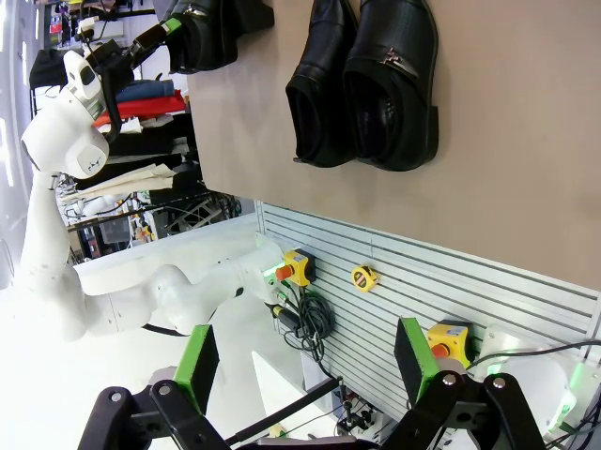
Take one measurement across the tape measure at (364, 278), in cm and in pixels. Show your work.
True size ≈ 5.9 cm
Edge pixels: (354, 268), (372, 286)
Apparent size = sqrt((372 - 354)^2 + (286 - 268)^2) = 25 px
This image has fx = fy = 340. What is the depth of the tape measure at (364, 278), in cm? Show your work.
Distance from the camera = focal length * true size / apparent size = 340 * 5.9 / 25 = 80.2 cm
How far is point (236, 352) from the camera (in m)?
2.09
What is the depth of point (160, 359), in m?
1.72
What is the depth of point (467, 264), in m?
0.55
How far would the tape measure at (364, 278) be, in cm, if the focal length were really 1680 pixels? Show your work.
Distance from the camera = focal length * true size / apparent size = 1680 * 5.9 / 25 = 396.5 cm
